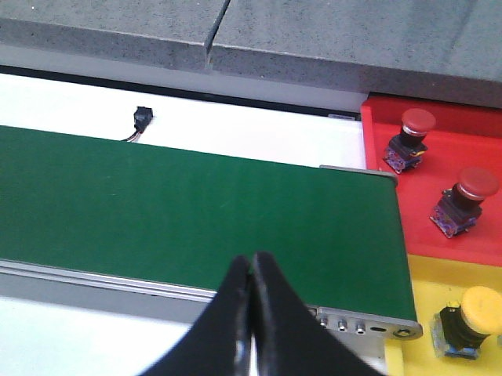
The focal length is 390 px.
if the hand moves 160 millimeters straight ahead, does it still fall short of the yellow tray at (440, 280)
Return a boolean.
True
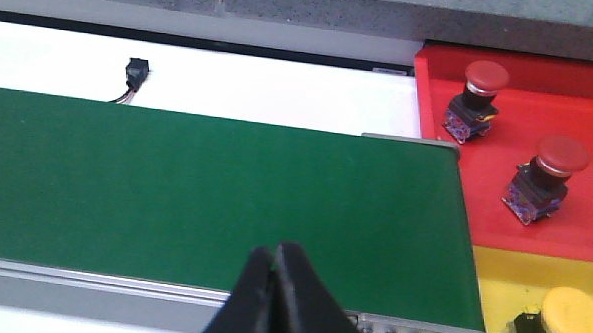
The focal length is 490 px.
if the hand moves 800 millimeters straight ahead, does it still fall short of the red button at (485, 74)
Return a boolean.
False
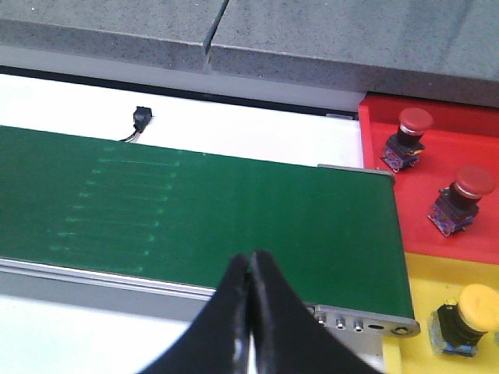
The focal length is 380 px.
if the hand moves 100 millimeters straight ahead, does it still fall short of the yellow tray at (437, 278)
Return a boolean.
True
